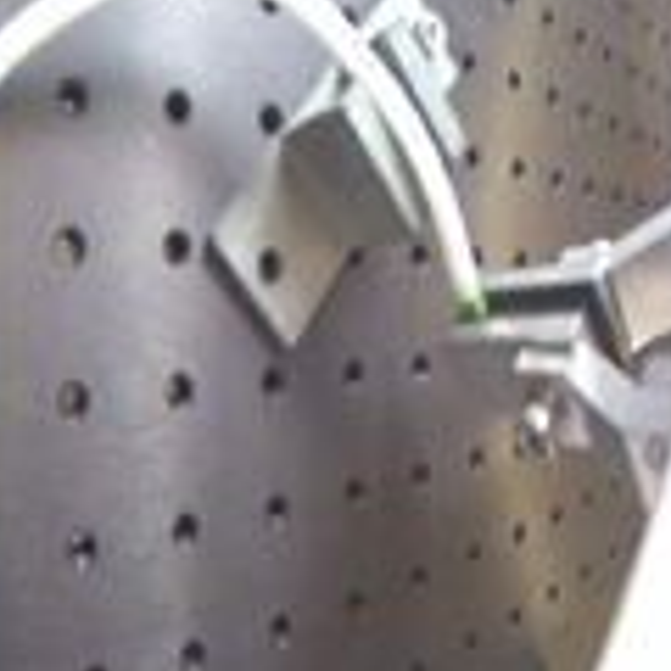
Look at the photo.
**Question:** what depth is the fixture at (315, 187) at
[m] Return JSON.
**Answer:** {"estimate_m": 0.147}

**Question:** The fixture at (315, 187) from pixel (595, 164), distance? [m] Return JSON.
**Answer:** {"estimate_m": 0.148}

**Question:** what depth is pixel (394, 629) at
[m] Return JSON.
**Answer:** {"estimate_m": 0.172}

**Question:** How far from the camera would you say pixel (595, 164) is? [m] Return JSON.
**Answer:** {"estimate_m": 0.234}

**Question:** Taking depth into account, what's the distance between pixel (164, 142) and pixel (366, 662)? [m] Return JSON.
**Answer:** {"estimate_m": 0.123}

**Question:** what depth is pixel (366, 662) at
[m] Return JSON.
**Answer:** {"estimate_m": 0.166}

